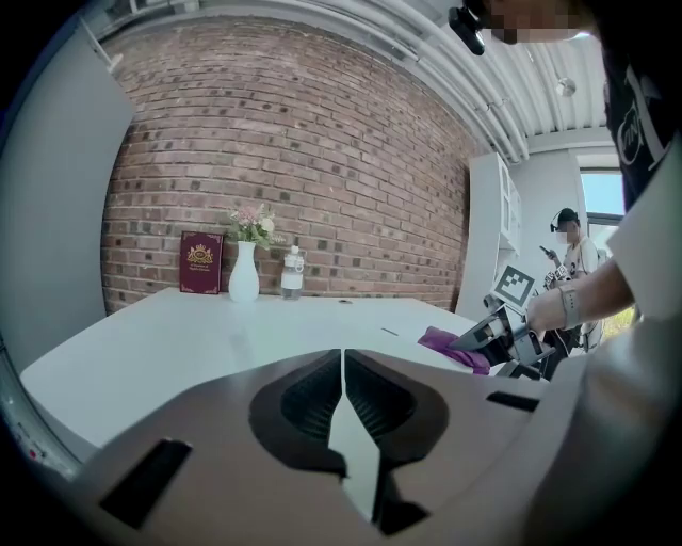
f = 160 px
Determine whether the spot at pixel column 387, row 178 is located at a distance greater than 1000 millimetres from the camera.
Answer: No.
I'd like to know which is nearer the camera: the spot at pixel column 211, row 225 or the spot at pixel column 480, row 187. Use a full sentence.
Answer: From the camera's viewpoint, the closer of the spot at pixel column 211, row 225 and the spot at pixel column 480, row 187 is the spot at pixel column 211, row 225.
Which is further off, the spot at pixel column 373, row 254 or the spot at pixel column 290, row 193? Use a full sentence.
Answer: Between the spot at pixel column 373, row 254 and the spot at pixel column 290, row 193, the greater distance from the camera belongs to the spot at pixel column 373, row 254.
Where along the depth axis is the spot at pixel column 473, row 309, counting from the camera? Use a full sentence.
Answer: The z-distance from the camera to the spot at pixel column 473, row 309 is 985 millimetres.
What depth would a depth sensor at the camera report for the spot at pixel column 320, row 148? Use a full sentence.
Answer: The spot at pixel column 320, row 148 lies at roughly 621 millimetres from the camera.
